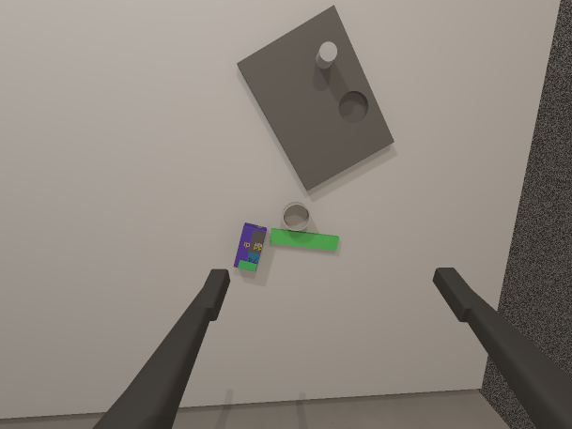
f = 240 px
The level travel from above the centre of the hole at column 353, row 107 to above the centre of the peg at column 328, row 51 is 7 cm.
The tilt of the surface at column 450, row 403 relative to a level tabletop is 90 degrees.
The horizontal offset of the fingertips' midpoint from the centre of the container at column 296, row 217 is 3 cm.
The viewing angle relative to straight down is 15 degrees.
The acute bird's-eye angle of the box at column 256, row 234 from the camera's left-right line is 75 degrees.
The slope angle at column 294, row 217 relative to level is 0 degrees.
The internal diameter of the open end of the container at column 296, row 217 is 4 cm.
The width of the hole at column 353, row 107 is 4 cm.
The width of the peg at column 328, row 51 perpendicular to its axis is 2 cm.
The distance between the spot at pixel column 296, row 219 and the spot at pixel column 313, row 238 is 4 cm.
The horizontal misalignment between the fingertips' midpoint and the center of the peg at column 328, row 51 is 17 cm.
